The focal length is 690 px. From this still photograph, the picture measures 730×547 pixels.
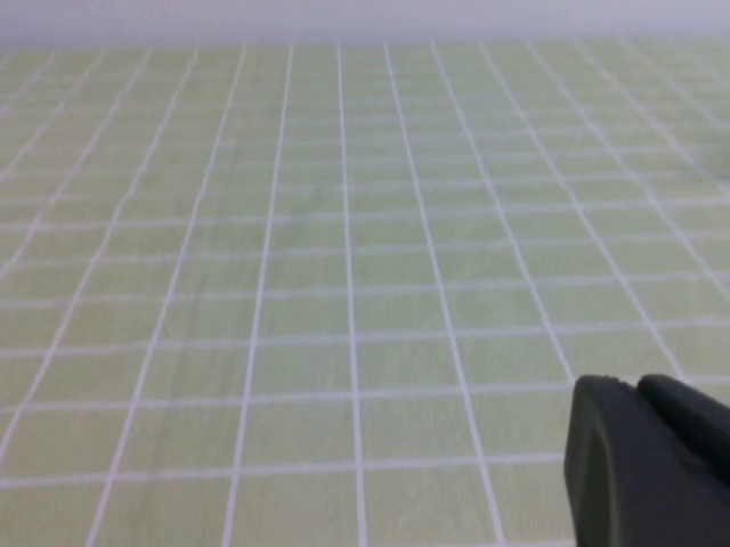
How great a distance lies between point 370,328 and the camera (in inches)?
13.74

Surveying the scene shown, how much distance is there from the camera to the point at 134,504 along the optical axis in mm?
266

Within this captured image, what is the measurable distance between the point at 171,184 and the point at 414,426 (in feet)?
0.934

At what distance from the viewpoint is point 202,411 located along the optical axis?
0.304 metres

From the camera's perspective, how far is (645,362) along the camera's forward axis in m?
0.322

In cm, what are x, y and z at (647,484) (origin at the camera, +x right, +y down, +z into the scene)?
(3.1, 2.2, 7.6)

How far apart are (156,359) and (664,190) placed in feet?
1.111

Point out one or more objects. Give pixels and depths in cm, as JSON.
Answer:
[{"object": "desk", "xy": [341, 286], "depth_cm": 38.0}]

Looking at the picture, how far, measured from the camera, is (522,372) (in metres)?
0.319

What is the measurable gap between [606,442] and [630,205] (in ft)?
1.273

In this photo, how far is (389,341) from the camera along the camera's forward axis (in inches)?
13.39

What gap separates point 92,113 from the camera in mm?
608

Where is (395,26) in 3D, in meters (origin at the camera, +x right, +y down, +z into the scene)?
(0.037, -0.277, 0.749)

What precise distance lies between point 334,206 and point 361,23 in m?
0.373

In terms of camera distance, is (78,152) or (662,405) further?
(78,152)

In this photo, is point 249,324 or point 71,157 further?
point 71,157

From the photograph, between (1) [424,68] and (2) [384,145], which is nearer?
(2) [384,145]

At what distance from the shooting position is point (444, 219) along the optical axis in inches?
17.23
